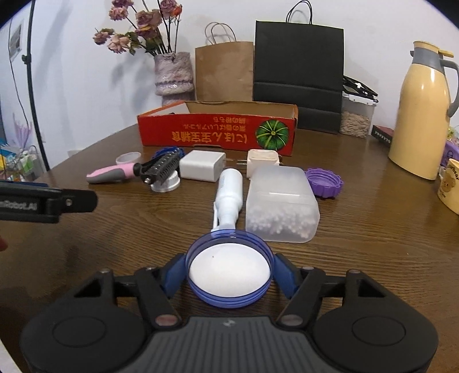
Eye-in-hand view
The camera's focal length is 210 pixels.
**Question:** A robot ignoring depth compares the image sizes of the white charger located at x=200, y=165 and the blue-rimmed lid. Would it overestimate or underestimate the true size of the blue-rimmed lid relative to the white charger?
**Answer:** overestimate

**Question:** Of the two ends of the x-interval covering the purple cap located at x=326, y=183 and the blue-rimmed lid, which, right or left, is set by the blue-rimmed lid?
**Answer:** left

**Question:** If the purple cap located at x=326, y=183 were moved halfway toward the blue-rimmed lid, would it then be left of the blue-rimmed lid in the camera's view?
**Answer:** no

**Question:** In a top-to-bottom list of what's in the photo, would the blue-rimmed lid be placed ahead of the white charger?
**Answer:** no

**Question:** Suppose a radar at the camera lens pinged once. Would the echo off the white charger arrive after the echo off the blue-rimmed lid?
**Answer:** yes

